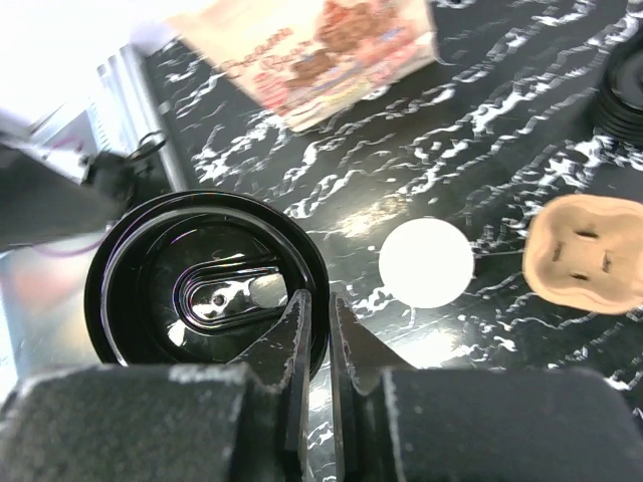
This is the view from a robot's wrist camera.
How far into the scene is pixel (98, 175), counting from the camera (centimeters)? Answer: Roughly 50.3 centimeters.
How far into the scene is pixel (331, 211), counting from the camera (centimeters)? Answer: Roughly 53.0 centimeters.
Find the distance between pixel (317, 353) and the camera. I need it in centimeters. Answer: Roughly 14.6 centimeters.
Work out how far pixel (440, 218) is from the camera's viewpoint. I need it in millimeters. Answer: Roughly 477 millimeters.
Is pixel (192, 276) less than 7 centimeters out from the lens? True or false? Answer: False.
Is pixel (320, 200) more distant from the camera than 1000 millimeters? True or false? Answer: False.
